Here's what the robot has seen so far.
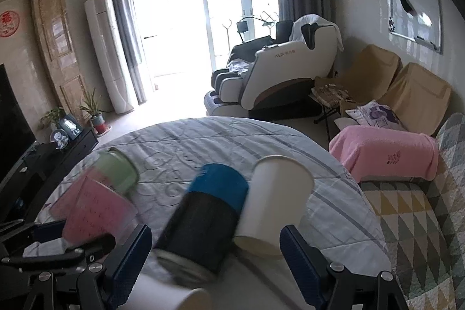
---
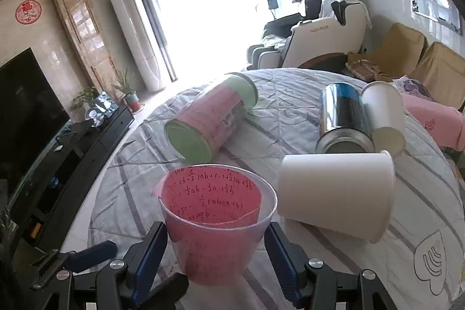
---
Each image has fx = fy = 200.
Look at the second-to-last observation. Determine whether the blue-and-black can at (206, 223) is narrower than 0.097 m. yes
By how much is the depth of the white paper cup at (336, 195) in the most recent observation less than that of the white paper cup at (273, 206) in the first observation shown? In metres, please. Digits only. 0.055
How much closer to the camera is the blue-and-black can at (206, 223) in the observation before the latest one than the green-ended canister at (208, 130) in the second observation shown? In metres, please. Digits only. 0.038
